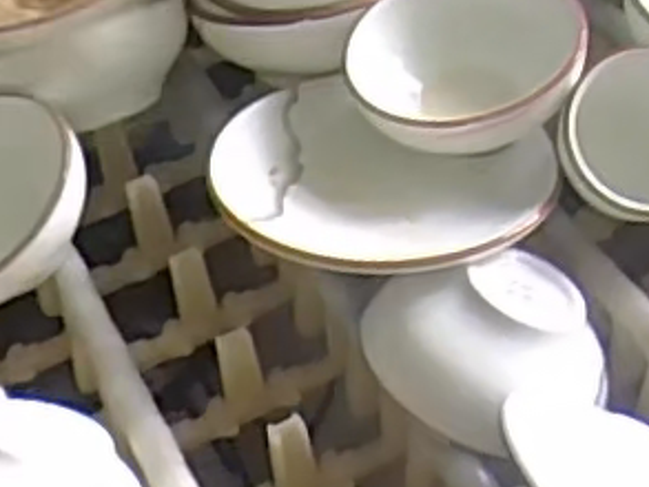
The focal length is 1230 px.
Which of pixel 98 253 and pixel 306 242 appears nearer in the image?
pixel 306 242

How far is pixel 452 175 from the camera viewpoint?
1.835 feet

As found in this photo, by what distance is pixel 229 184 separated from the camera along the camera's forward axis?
542 mm

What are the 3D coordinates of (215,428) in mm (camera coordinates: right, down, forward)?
(-48, 83, 559)

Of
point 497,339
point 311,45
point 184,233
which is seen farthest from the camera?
point 184,233

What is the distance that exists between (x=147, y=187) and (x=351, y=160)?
0.347 feet

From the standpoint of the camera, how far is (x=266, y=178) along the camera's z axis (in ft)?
1.817

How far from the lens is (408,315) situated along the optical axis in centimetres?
49.9

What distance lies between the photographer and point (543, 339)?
1.582 feet

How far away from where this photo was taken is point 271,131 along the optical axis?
583mm

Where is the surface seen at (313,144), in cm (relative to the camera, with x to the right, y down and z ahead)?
(-0.5, -4.6, 57.9)

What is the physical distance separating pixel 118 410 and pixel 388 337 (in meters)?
0.118

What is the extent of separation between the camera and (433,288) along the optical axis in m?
0.501

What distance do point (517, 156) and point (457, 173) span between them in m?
0.029

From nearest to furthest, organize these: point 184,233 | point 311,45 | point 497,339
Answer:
1. point 497,339
2. point 311,45
3. point 184,233

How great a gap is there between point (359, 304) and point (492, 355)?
0.268 feet

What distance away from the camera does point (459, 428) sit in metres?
0.475

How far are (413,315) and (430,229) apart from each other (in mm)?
48

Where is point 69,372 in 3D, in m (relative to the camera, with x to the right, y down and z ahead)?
(-0.118, 0.060, 0.585)

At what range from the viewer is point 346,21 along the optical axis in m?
0.576

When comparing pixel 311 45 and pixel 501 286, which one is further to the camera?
pixel 311 45

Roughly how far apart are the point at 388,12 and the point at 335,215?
0.118 m
